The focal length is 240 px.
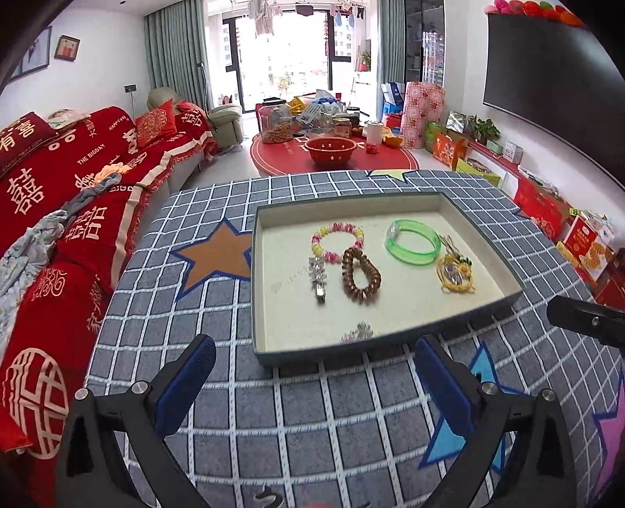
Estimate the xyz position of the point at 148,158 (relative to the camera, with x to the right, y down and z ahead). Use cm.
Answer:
(-101.5, -66.6, 109.8)

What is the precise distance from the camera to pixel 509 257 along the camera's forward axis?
276 mm

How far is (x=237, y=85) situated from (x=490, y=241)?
4802mm

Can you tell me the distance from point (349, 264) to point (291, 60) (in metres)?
4.721

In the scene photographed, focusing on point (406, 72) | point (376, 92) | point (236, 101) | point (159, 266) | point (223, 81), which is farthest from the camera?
point (236, 101)

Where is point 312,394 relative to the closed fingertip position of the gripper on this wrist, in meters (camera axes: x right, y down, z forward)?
(-0.002, 0.067, 0.045)

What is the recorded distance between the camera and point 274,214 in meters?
0.321

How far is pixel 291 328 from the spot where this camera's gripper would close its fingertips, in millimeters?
93

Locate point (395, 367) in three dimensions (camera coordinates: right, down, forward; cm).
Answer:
(6.9, 8.6, 18.7)

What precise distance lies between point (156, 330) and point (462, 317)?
31.3 centimetres

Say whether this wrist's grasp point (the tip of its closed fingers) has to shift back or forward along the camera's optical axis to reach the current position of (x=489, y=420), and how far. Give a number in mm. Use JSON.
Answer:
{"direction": "back", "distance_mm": 84}

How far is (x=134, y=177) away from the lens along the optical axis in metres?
0.891

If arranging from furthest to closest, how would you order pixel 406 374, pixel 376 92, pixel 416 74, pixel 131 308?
pixel 376 92
pixel 416 74
pixel 131 308
pixel 406 374

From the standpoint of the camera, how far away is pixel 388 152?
89.8 centimetres

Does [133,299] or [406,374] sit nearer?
[406,374]

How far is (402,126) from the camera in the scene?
83.95 inches

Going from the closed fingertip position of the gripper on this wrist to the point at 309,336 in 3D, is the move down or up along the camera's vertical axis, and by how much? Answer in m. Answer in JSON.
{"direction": "down", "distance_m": 0.027}

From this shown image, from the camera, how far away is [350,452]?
13.9 cm

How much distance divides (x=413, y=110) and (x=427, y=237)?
2.437m

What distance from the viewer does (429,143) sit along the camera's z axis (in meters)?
2.112

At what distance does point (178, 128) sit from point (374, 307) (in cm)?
211.0

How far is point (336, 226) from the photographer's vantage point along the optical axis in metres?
0.313

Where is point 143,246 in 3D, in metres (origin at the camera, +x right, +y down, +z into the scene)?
(-0.277, -0.034, 0.316)

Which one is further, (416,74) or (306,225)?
(416,74)

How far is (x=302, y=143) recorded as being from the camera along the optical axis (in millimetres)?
1002

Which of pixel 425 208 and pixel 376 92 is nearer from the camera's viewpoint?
pixel 425 208

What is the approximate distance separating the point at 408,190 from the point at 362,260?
0.768 ft
